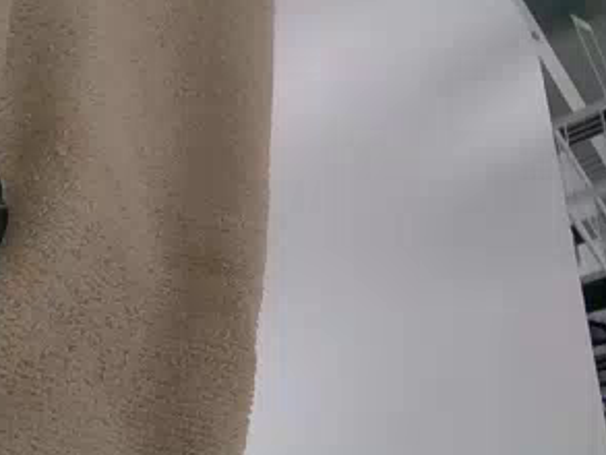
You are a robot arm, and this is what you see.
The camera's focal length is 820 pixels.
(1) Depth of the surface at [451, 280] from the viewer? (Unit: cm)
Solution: 45.0cm
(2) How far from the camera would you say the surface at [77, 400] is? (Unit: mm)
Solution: 178mm
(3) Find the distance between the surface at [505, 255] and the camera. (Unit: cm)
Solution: 54.7cm
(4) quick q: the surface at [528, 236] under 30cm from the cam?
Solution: no
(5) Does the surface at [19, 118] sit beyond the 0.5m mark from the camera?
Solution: no
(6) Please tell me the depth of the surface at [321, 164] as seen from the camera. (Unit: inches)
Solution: 14.8in
